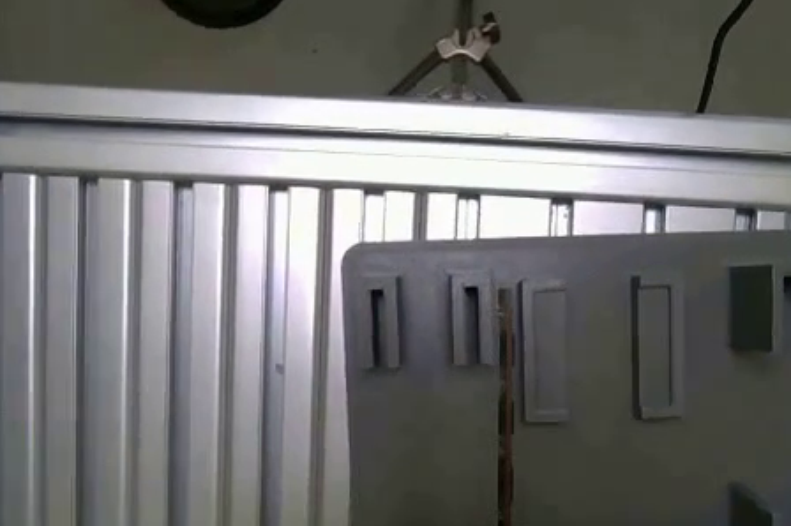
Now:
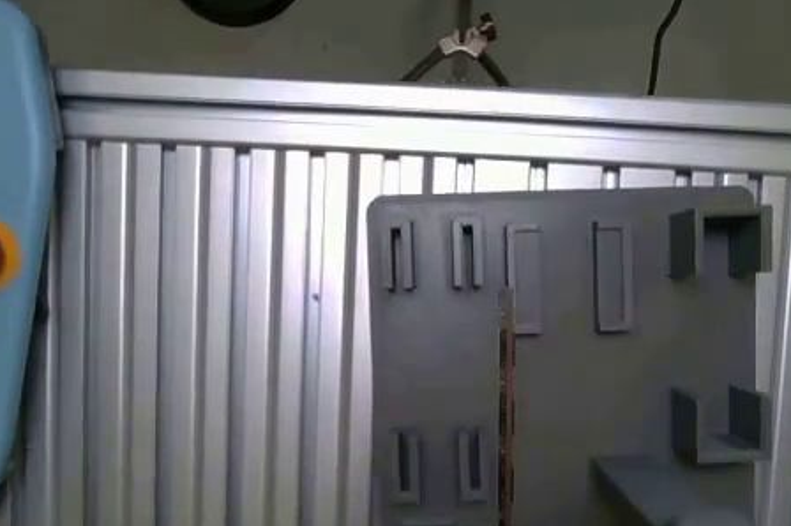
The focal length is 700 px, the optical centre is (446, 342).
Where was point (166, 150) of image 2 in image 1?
[86, 184]
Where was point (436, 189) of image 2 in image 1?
[431, 233]
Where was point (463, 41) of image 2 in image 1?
[464, 43]
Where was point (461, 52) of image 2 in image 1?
[462, 55]
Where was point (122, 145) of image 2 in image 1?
[29, 177]
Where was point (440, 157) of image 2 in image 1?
[436, 192]
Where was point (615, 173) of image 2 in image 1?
[659, 213]
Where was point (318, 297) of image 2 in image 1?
[281, 367]
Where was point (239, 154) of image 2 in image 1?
[179, 188]
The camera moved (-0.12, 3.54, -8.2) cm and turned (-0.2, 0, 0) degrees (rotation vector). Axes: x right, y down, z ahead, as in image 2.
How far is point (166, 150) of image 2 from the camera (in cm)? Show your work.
Same point in image 1: (86, 184)
Lens distortion: small
Corrected for the turn = (86, 184) rotated by (0.2, 0, 0) degrees = (86, 181)
Disparity in x = 86 - 166 = -80 px
Pixels from centre = 86 - 446 = -360 px
Depth = (focal length * move right - pixels from centre * move ahead) / disparity = (700 * (-0.12) - (-360) * (-8.2)) / (-80) = (-84 - 2952) / (-80) = -3036 / (-80) = 38.0 cm
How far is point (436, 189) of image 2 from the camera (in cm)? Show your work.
Same point in image 1: (431, 233)
Lens distortion: small
Corrected for the turn = (431, 233) rotated by (0.2, 0, 0) degrees = (431, 230)
Disparity in y = 230 - 189 = 41 px
Pixels from centre = 230 - 342 = -112 px
Depth = (focal length * move down - pixels from centre * move ahead) / disparity = (700 * 3.54 - (-112) * (-8.2)) / 41 = (2478 - 918.4) / 41 = 1559.6 / 41 = 38.0 cm
